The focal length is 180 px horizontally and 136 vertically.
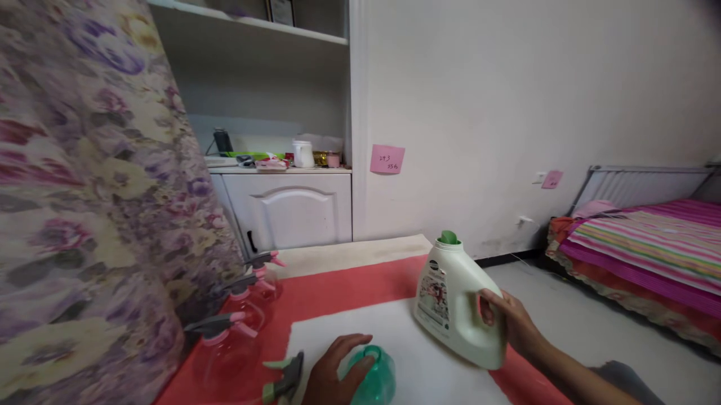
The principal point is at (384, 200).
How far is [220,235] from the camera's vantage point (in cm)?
55.3

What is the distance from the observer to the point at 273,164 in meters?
0.619

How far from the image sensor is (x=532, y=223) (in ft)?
4.283

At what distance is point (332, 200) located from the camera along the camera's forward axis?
2.451 feet

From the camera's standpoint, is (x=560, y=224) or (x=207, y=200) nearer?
(x=207, y=200)

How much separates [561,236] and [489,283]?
4.102 ft

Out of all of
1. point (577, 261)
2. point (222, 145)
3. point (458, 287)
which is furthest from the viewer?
point (577, 261)

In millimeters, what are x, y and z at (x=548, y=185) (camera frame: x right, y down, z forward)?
(1029, -128, 1151)

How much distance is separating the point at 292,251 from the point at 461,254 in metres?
0.643

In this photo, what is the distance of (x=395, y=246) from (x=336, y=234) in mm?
274

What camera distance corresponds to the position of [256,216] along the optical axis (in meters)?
0.690

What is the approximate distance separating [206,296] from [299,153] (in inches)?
26.86

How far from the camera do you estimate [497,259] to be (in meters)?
1.488

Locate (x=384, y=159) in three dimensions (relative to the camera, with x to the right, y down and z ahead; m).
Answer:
(0.001, -0.217, 0.729)

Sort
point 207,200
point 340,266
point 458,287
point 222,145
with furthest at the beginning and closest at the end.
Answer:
point 222,145, point 340,266, point 207,200, point 458,287

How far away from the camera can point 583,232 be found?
42.46 inches

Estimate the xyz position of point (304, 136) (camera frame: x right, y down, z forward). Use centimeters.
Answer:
(-36.1, -38.8, 83.1)

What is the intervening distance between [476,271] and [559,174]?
127.2cm

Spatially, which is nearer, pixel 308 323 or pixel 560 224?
pixel 308 323

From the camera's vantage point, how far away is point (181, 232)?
46.0 centimetres

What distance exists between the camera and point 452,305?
36.0 cm

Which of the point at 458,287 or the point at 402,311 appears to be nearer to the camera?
the point at 458,287

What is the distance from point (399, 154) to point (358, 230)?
0.482 metres
